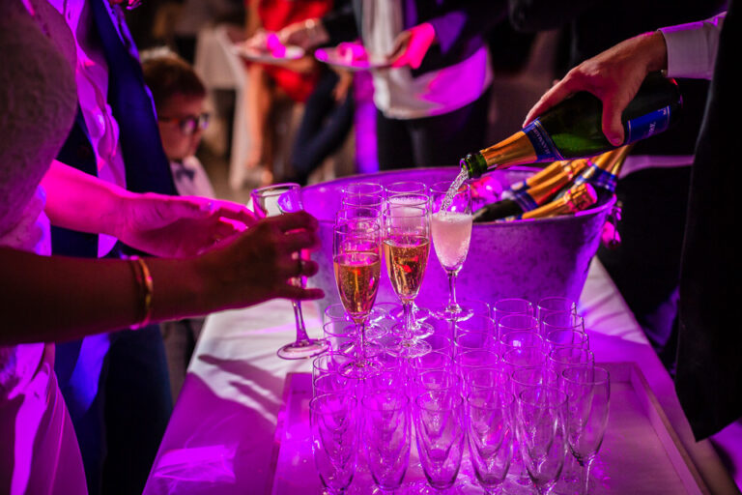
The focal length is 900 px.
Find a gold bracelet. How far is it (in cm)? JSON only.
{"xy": [143, 289], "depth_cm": 94.3}
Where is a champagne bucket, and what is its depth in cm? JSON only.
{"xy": [489, 251], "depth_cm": 126.1}
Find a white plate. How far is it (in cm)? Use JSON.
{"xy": [351, 63], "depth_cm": 219.5}
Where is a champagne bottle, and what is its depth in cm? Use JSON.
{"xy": [581, 129], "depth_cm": 121.1}
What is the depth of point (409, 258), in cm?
122.8
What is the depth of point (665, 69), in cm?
118.9
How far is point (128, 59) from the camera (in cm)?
142.0
